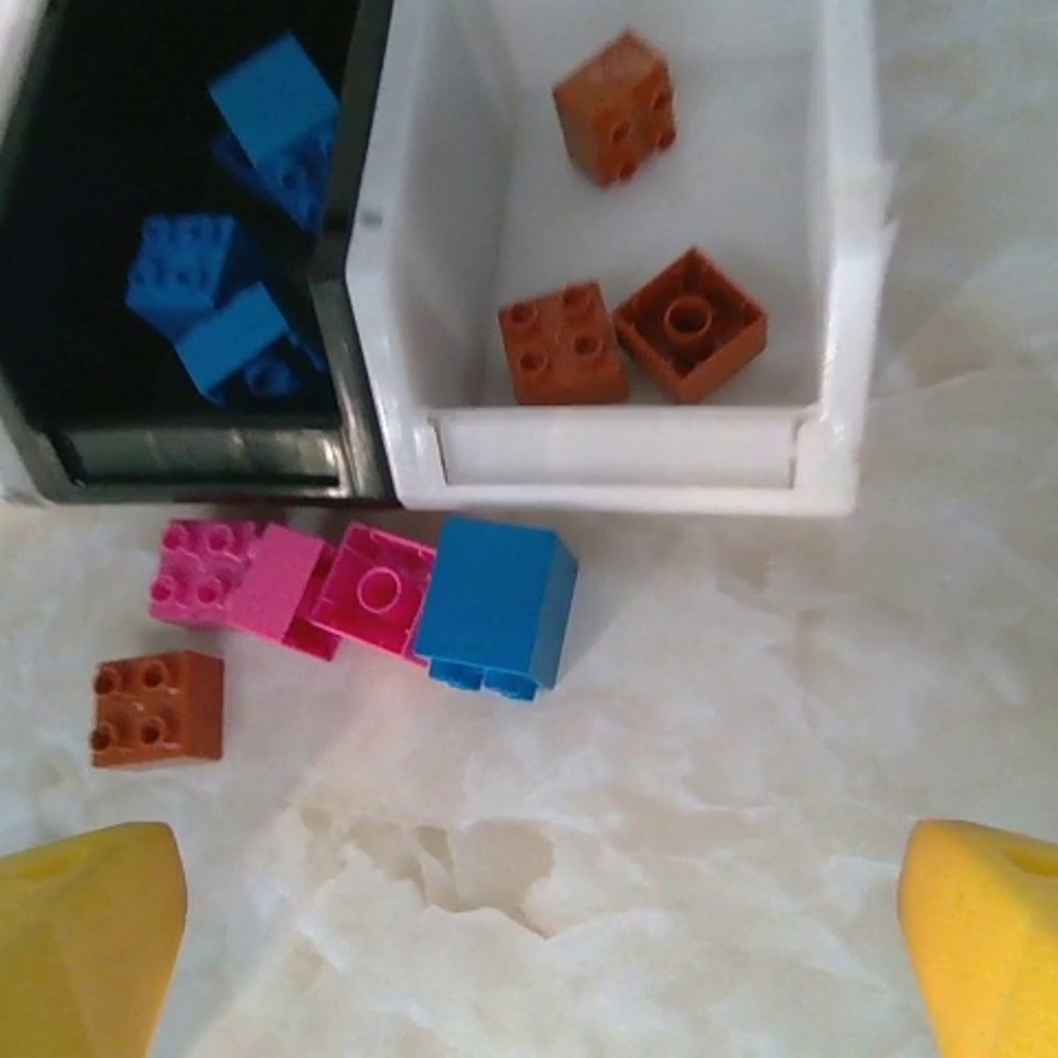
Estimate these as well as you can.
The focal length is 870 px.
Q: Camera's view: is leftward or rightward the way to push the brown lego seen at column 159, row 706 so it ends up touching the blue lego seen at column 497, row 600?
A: Rightward
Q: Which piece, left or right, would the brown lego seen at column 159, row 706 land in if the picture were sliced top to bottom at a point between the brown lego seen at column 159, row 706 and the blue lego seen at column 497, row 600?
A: Left
